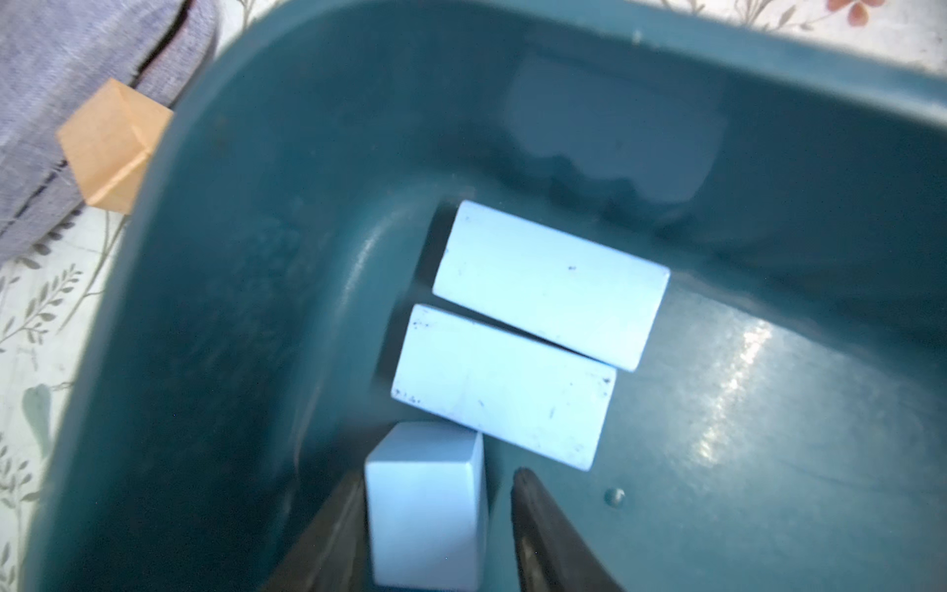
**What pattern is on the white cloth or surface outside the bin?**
It has a printed pattern of flowers, leaves and stems.

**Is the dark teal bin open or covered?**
Open

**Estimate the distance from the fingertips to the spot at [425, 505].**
1.9 cm

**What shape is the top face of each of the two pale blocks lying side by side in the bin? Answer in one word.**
Rectangle

